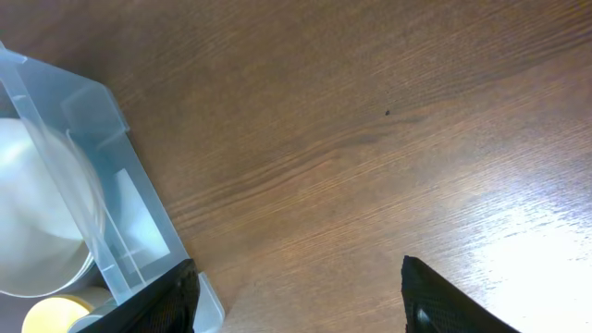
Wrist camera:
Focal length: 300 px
Depth estimate for the container at pixel (58, 101), please. Use inches. No need to be exact.
Answer:
12 inches
Can you confirm the container at pixel (58, 101) lies to the right of the end effector?
Answer:
no
